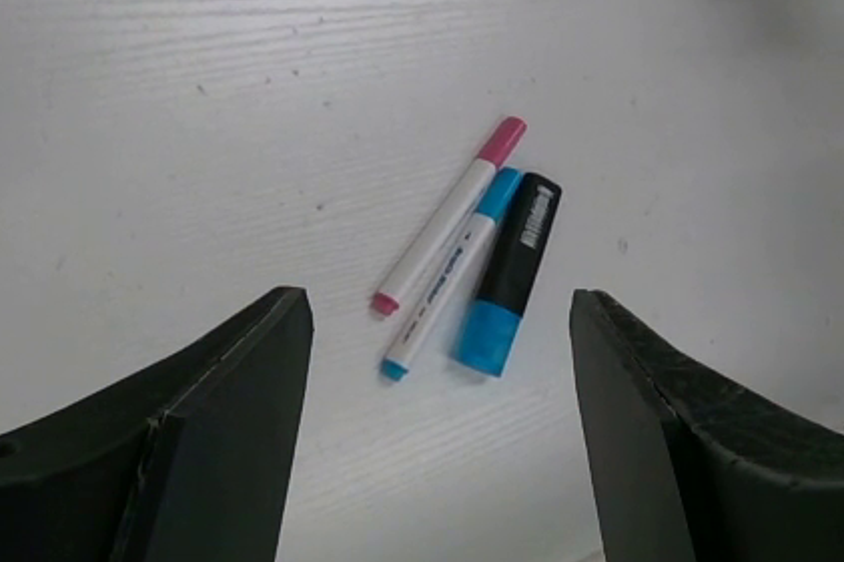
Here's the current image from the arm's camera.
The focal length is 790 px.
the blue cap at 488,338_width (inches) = 1
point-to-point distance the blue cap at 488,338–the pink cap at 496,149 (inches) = 4
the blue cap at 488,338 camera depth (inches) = 15
